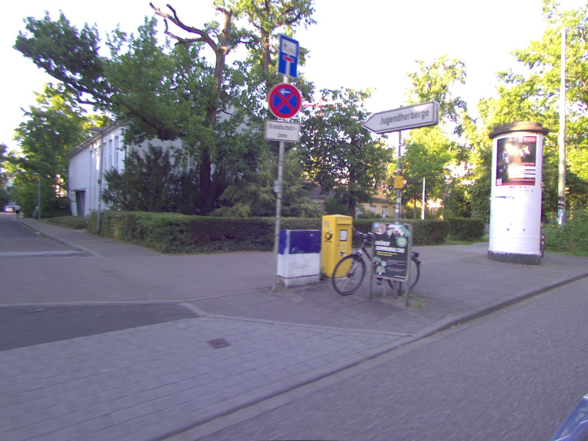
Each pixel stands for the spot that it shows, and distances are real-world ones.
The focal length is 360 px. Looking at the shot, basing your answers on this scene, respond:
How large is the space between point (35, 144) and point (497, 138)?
44981mm

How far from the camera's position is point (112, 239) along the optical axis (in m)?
14.9

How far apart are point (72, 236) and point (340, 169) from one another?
1824 centimetres

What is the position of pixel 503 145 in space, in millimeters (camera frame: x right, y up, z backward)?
(6549, 2261, -11244)

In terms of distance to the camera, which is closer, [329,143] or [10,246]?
[10,246]

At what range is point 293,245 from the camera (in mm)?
6637

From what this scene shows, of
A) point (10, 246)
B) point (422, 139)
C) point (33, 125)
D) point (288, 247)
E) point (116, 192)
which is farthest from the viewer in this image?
point (33, 125)

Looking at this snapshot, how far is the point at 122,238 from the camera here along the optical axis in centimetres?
1429

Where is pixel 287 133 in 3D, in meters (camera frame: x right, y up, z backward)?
(-0.10, 1.44, -6.25)

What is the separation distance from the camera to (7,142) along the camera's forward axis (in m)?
70.7

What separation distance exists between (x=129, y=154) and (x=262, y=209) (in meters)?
7.78

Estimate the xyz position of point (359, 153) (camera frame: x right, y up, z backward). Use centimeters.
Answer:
(451, 441, -2476)

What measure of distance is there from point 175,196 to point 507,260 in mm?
15569

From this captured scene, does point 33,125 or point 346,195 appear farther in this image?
point 33,125

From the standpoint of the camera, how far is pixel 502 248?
11.3 meters

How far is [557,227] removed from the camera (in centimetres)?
1691

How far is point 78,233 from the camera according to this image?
1873cm

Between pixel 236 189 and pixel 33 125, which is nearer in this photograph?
pixel 236 189

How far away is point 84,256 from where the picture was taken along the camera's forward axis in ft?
31.2

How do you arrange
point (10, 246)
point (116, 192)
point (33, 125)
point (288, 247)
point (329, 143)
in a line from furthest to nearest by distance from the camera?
point (33, 125) → point (329, 143) → point (116, 192) → point (10, 246) → point (288, 247)

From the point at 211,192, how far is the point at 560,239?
16909mm

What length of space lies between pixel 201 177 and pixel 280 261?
598 inches

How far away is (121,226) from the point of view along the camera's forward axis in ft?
47.2
